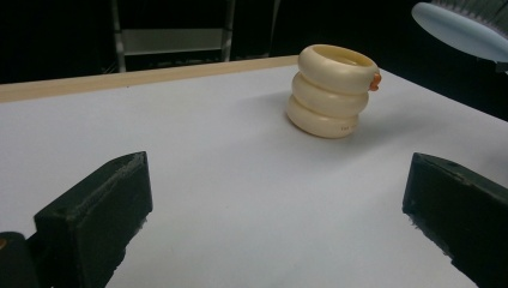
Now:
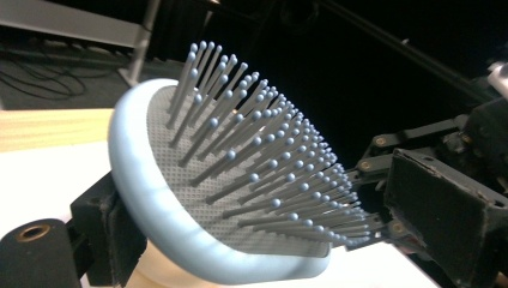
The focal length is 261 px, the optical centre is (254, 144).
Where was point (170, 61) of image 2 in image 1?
[249, 57]
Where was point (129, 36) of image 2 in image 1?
[216, 39]
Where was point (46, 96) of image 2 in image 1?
hidden
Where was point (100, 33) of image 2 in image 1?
[195, 43]
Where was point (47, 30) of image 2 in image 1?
[161, 51]
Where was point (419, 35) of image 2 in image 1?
out of view
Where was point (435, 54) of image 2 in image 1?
out of view
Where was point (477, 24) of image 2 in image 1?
out of view
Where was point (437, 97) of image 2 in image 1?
out of view
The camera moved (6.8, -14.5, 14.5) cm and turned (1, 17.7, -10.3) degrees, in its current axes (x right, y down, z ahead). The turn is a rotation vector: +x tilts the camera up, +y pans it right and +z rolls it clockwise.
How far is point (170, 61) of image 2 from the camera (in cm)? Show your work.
Same point in image 1: (249, 57)
Lens distortion: small
Without the rotation = (249, 57) rotated by (-1, -17.7, 10.3) degrees = (182, 51)
Shift in x = 182 - 170 = 12 px
Pixels from centre = 182 - 254 = -72 px
Depth = (focal length × move right - pixels from centre × move ahead) / shift = (261 × 6.8 - (-72) × 14.5) / 12 = (1774.8 - (-1044)) / 12 = 2818.8 / 12 = 234.9 cm
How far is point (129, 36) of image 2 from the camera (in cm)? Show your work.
Same point in image 1: (216, 39)
Lens distortion: small
Without the rotation = (216, 39) rotated by (-1, -17.7, 10.3) degrees = (150, 22)
Shift in x = 150 - 129 = 21 px
Pixels from centre = 150 - 254 = -104 px
Depth = (focal length × move right - pixels from centre × move ahead) / shift = (261 × 6.8 - (-104) × 14.5) / 21 = (1774.8 - (-1508)) / 21 = 3282.8 / 21 = 156.3 cm
